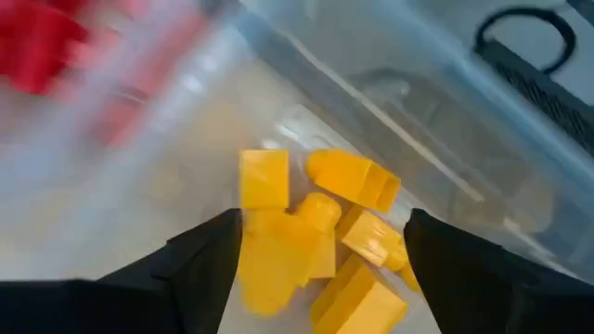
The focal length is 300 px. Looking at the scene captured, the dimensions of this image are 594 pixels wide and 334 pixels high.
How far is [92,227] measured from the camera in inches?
9.56

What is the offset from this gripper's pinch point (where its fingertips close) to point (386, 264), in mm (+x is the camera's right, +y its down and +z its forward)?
(58, 56, 123)

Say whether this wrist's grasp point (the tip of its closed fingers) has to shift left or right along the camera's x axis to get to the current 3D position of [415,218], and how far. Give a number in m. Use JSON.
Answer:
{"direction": "right", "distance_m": 0.029}

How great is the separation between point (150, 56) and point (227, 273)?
8.63 inches

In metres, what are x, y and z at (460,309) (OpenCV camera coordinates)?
(0.041, 0.036, 0.076)

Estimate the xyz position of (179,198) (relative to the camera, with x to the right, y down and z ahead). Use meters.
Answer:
(-0.097, 0.024, 0.246)

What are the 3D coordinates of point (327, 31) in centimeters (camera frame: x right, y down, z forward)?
(2.4, -11.5, 24.9)

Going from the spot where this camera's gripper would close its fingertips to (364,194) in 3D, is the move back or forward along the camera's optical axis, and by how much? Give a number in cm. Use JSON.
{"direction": "forward", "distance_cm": 9.8}

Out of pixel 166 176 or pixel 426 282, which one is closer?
pixel 426 282

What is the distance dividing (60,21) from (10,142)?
0.347 ft

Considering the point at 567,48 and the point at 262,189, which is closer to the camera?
the point at 262,189

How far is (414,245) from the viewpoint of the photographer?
9.8cm

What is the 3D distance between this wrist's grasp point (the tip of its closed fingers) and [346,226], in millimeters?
127

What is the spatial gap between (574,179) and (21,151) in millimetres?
470

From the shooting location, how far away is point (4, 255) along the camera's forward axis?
23.9 cm

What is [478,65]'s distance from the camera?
10.13 inches

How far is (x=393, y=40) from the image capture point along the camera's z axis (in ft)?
0.829

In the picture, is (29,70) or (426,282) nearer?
(426,282)

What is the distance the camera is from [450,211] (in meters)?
0.259

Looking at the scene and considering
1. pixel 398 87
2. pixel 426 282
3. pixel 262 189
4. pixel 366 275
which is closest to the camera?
pixel 426 282

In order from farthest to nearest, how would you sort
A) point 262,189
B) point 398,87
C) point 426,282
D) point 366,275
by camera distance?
1. point 398,87
2. point 366,275
3. point 262,189
4. point 426,282

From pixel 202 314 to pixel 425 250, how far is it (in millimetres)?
66

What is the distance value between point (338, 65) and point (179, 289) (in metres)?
0.227

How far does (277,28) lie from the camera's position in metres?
0.245

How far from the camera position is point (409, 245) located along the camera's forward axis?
0.103 meters

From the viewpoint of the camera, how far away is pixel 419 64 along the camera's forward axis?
0.835 ft

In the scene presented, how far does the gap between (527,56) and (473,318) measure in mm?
281
